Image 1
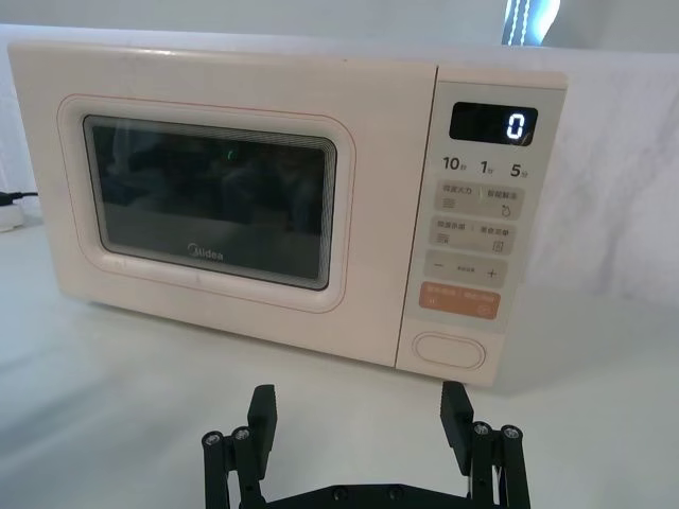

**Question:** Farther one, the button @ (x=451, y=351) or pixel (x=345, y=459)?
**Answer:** I'd go with the button @ (x=451, y=351).

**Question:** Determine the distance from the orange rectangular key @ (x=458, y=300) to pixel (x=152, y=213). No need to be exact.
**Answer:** roughly 274 millimetres

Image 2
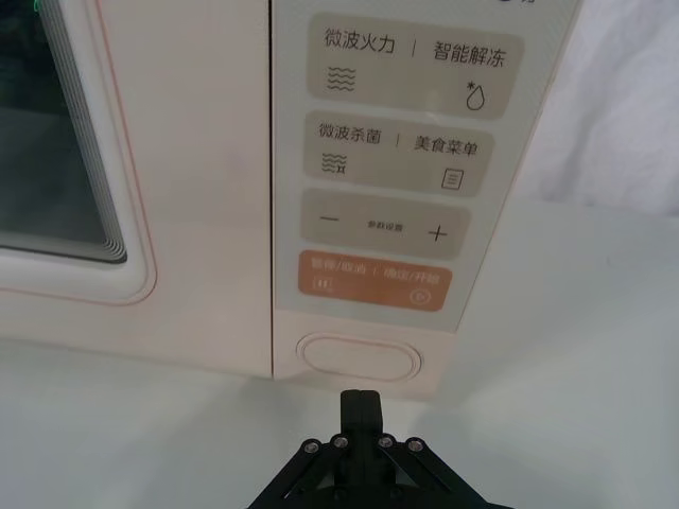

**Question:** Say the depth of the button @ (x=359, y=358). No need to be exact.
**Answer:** The button @ (x=359, y=358) sits about 195 millimetres away.

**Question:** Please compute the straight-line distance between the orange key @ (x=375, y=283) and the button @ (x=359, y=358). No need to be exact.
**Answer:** Around 47 millimetres, point to point.

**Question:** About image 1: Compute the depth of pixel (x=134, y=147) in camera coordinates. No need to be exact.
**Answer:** About 347 millimetres from the camera.

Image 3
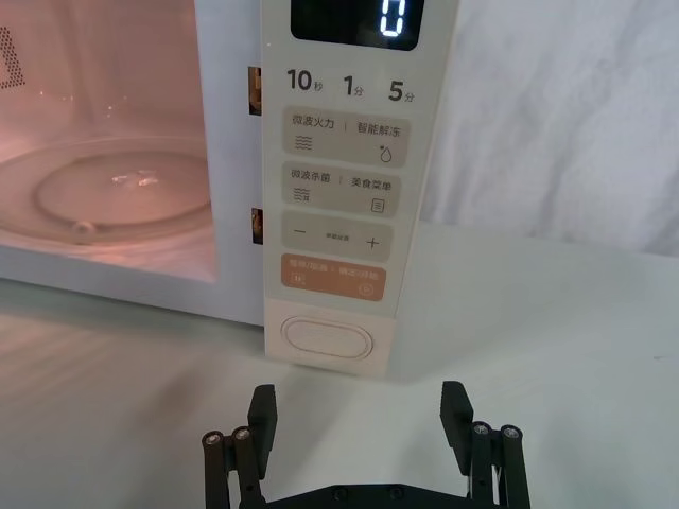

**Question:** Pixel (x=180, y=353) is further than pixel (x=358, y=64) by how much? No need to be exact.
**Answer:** 119 millimetres more distance.

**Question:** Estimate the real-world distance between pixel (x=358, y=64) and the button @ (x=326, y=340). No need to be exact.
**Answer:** Just about 160 millimetres.

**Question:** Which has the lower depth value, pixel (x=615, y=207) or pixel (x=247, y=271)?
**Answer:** The nearer one is pixel (x=247, y=271).

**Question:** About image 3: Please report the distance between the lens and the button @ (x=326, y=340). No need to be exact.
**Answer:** 263 millimetres.

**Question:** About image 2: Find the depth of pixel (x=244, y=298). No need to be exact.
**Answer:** It's roughly 180 millimetres from the lens.

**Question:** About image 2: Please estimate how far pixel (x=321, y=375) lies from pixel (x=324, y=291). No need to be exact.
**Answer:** 56 millimetres

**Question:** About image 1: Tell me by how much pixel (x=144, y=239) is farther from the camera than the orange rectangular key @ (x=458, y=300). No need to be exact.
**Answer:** 62 millimetres farther.

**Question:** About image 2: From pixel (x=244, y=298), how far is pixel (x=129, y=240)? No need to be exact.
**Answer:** I'd say 52 millimetres.

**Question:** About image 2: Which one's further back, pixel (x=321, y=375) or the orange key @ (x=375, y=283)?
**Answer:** Pixel (x=321, y=375) is further.

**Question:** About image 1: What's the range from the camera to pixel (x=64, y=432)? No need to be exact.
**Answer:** It's roughly 289 millimetres from the lens.

